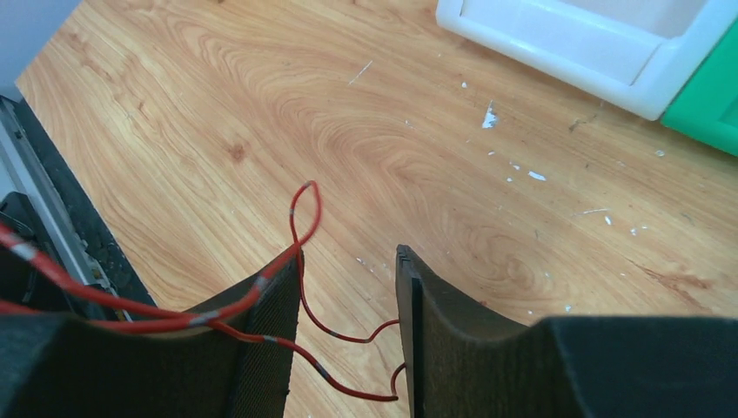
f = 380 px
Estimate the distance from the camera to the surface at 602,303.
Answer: 6.5 inches
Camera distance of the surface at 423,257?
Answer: 7.9 inches
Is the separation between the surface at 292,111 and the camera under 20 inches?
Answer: yes
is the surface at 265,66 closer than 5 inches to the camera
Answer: no
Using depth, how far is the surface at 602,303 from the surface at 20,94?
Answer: 24.7 inches
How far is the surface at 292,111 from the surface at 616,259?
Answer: 8.3 inches
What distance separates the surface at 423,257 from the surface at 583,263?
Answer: 3.0 inches
